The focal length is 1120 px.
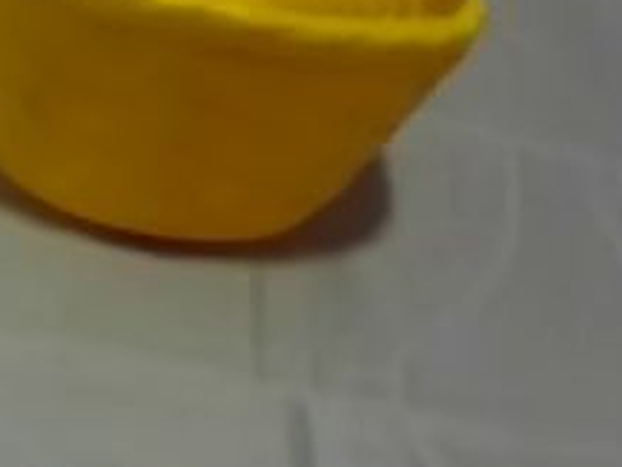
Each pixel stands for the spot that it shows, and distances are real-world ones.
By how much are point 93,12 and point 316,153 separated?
9.0 cm

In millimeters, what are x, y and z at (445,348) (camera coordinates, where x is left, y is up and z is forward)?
(-48, -40, 392)

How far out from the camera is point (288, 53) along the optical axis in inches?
12.17

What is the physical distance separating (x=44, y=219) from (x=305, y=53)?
112mm

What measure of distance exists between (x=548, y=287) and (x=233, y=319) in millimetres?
143

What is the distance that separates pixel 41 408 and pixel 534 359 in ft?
0.61

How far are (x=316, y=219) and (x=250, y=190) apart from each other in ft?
0.20

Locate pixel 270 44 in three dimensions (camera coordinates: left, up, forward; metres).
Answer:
(0.011, 0.052, 0.305)

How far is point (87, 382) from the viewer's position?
32.3cm

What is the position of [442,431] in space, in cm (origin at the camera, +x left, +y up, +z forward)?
(-4.4, -6.4, 36.3)

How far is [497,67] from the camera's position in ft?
1.80

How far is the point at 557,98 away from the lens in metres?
0.55

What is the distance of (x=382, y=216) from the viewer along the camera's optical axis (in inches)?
17.01

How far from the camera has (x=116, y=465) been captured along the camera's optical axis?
307 mm

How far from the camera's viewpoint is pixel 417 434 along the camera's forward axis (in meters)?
0.36

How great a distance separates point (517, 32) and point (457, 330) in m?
0.24

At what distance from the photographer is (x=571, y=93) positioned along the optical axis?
22.12 inches

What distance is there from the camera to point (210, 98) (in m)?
0.32
